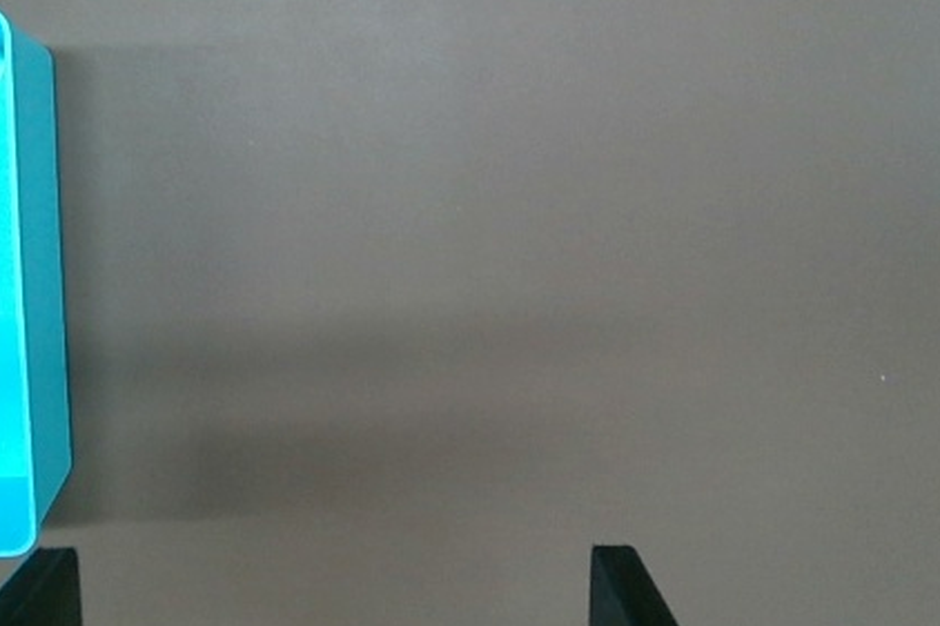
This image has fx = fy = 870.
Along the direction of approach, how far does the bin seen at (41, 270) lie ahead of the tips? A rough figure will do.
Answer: 15 in
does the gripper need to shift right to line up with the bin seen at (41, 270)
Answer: nope
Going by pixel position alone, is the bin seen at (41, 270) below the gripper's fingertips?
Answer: nope
